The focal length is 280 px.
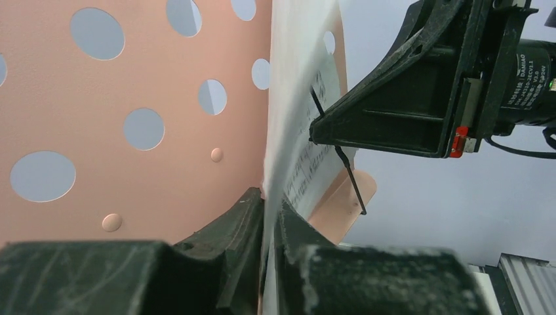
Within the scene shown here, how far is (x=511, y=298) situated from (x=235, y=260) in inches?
31.84

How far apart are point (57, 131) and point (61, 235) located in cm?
4.0

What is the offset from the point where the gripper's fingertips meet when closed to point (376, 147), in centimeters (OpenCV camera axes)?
(6.9, -2.6, 3.2)

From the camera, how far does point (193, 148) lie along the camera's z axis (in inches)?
5.92

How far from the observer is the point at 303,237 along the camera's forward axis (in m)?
0.082

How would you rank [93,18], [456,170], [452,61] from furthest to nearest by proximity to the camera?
1. [456,170]
2. [452,61]
3. [93,18]

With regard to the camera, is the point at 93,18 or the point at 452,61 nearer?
the point at 93,18

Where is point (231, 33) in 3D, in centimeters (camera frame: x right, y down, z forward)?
(-2.7, -7.4, 16.5)

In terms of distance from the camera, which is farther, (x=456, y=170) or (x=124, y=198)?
(x=456, y=170)

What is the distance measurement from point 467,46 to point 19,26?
0.202 metres

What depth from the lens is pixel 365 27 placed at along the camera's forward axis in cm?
54.3

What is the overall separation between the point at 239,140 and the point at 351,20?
1.578 ft

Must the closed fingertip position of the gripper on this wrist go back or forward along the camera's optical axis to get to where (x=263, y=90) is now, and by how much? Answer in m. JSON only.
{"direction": "forward", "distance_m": 0.042}

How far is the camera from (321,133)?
0.597 ft

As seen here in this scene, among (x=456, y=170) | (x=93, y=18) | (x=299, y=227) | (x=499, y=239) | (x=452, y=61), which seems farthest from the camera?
(x=499, y=239)

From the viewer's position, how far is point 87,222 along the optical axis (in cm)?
11.6

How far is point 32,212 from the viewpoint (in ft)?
0.336

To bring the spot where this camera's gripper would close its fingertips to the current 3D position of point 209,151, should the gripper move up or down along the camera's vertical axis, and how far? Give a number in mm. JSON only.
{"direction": "up", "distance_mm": 22}

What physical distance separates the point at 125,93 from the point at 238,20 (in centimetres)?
8.5

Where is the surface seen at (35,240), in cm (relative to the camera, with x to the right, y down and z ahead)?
(-8.8, 2.9, 10.3)

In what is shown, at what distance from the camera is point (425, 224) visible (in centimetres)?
73.1

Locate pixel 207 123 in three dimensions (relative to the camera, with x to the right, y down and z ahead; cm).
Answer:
(-3.8, -2.1, 15.5)

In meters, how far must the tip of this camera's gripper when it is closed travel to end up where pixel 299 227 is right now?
0.061

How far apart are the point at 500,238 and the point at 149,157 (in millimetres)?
839

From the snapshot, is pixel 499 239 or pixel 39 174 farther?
pixel 499 239

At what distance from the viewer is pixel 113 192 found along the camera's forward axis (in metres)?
0.122

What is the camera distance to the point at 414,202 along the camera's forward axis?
0.710 meters
